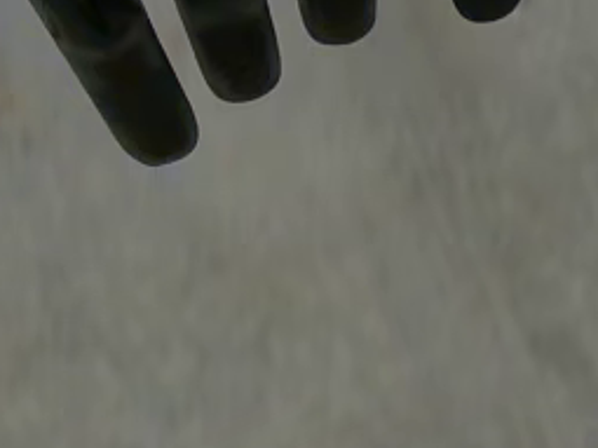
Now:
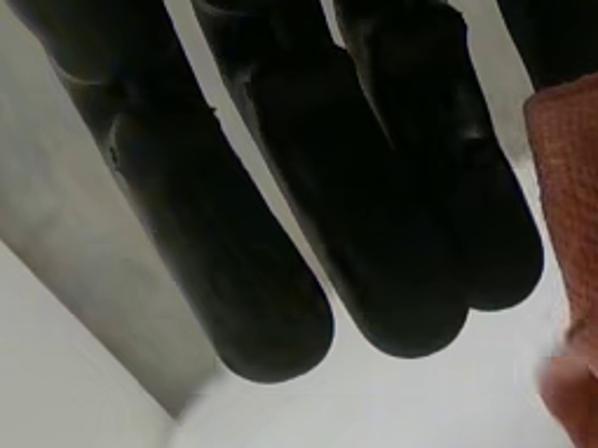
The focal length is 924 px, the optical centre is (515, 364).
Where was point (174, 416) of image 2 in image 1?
out of view
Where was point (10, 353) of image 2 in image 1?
out of view
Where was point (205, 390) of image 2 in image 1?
out of view
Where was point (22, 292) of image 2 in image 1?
out of view
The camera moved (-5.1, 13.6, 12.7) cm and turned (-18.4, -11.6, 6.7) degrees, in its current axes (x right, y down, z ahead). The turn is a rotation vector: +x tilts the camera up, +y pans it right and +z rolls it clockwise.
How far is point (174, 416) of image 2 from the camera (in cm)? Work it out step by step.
Match in image 1: out of view, so can't triangulate
Estimated depth ≈ 58.7 cm
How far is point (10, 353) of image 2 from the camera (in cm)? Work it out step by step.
Match in image 1: out of view, so can't triangulate
Estimated depth ≈ 47.2 cm
